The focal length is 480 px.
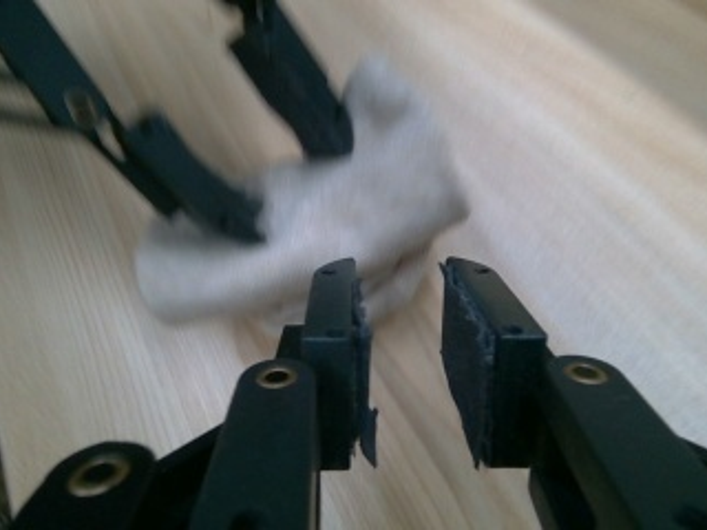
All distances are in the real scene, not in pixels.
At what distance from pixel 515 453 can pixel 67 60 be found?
0.10m

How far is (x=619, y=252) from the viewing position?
14.3cm

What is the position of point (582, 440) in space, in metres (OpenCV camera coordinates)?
(0.025, 0.019, 0.053)

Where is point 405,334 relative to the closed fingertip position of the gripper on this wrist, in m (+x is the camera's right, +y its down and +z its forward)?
(0.005, 0.014, 0.029)

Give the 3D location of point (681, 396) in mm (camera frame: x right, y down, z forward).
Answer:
(86, 34, 124)

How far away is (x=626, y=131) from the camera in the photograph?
159 millimetres

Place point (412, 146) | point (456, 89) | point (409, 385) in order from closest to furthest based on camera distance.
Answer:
point (412, 146) < point (409, 385) < point (456, 89)

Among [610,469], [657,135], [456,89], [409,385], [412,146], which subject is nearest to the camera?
[610,469]

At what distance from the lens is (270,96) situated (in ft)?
0.42

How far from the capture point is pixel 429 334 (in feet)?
0.46

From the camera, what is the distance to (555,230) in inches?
5.85

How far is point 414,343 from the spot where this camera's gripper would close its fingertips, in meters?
0.03

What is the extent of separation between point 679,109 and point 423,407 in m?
0.13

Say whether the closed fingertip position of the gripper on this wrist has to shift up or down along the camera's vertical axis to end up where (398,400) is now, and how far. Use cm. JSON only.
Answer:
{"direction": "down", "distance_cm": 3.1}

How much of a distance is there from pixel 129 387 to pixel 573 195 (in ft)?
0.50

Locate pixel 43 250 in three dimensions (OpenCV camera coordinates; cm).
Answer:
(-11.3, -0.5, 17.5)

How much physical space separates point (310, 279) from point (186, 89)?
0.442 ft

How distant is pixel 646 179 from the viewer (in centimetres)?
15.1

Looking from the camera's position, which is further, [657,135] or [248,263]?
[657,135]

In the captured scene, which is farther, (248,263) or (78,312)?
(78,312)

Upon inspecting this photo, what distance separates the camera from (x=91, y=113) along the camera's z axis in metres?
0.10

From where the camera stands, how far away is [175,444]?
0.452 ft

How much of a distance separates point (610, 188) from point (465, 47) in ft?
0.26

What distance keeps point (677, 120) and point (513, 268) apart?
0.08 m

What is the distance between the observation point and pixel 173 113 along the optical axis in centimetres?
19.4

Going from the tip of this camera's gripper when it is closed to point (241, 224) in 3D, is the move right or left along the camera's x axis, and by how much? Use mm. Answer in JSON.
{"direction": "left", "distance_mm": 34}

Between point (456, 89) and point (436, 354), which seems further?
point (456, 89)
